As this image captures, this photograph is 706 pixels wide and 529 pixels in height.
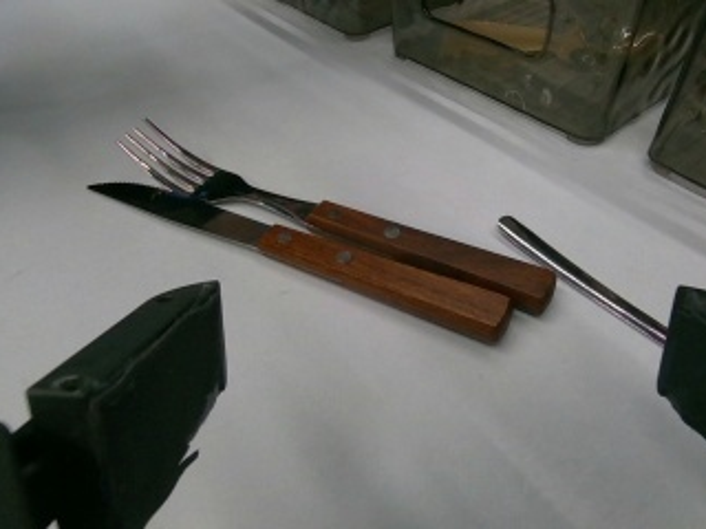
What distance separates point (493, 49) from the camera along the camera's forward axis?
232mm

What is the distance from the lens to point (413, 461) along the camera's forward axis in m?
0.133

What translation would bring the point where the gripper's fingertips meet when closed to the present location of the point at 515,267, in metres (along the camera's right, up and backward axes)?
(0.038, 0.005, -0.049)

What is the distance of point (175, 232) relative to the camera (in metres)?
0.212

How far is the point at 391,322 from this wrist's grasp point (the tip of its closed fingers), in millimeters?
56

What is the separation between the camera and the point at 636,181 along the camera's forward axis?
0.197 meters

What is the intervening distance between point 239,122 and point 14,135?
5.14 inches

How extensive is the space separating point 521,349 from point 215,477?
10.0 centimetres

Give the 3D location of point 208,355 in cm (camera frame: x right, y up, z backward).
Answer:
(-2.5, -1.6, -8.5)

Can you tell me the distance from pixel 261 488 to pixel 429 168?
149 millimetres

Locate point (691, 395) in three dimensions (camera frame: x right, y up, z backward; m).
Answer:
(0.051, -0.020, -0.067)

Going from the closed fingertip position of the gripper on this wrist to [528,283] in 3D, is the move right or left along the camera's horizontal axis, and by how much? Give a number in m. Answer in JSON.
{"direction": "right", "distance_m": 0.040}

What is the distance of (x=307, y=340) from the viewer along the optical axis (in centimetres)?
16.5

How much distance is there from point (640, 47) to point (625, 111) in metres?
0.032

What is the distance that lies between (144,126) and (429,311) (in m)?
0.205

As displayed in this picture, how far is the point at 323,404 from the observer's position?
149 mm

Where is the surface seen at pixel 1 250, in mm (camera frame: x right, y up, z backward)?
(-151, 6, -219)

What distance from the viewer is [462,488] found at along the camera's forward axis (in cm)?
12.6

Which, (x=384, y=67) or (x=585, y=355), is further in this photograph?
(x=384, y=67)

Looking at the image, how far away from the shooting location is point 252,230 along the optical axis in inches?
7.80

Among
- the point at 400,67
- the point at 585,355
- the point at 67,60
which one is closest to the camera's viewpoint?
the point at 585,355

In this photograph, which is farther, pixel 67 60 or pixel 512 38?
pixel 67 60

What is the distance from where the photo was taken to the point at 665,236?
175 millimetres

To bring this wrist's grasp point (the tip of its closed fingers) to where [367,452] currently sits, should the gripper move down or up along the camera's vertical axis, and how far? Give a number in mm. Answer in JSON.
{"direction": "down", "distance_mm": 47}

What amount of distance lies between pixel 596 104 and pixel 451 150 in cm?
6.7

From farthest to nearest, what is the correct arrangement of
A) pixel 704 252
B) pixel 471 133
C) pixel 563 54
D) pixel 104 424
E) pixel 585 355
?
pixel 471 133
pixel 563 54
pixel 704 252
pixel 585 355
pixel 104 424

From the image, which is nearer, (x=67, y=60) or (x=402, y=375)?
(x=402, y=375)
